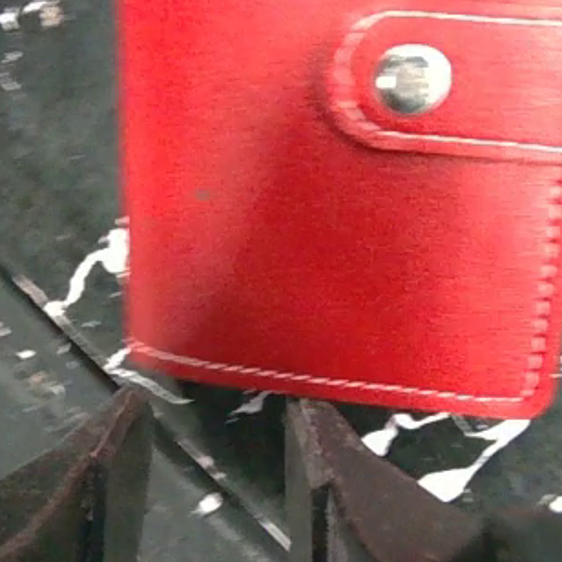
What width must the gripper clear to close on the metal snap stud, in centimeters?
1.1 cm
Tell me the distance between the camera and the red cover.
A: 20.4 cm
B: 33.7 cm
C: 7.5 cm
D: 12.4 cm
D
Find the depth of the metal snap stud.
A: 7.1 cm
B: 18.0 cm
C: 11.3 cm
C
How far from the red cover located at (353,230) is the metal snap stud located at (411,83)?
A: 1.3 cm
B: 2.4 cm
C: 0.7 cm
D: 0.4 cm
B
